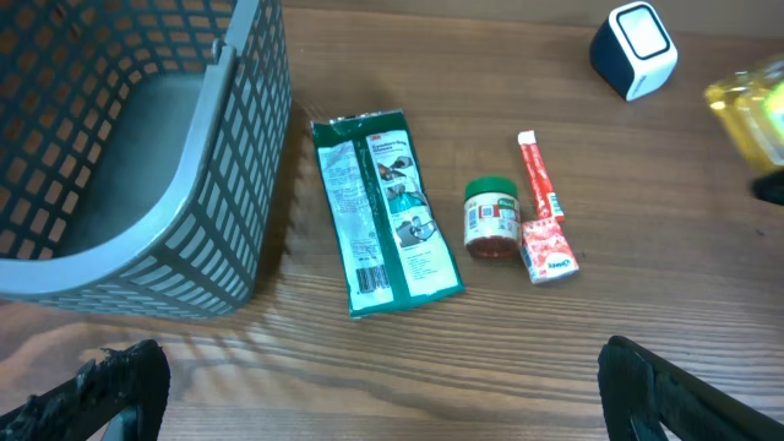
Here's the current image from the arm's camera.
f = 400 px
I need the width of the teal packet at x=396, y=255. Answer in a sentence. The real width of the teal packet at x=396, y=255 is roughly 12.3 centimetres.
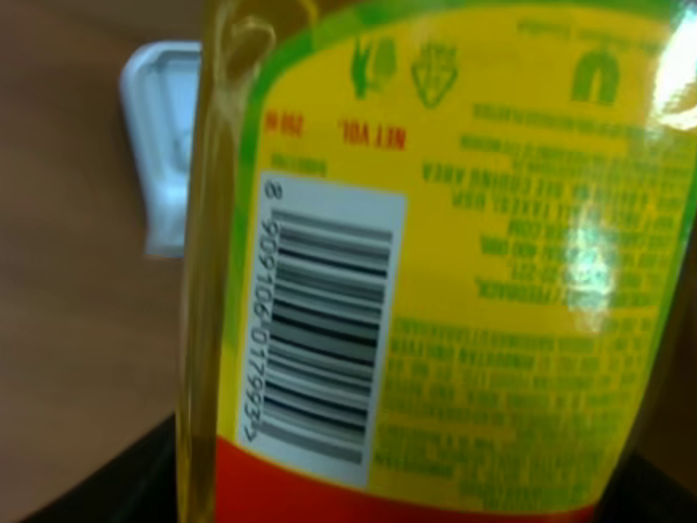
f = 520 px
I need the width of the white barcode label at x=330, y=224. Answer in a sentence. The real width of the white barcode label at x=330, y=224 is roughly 1.5 centimetres.
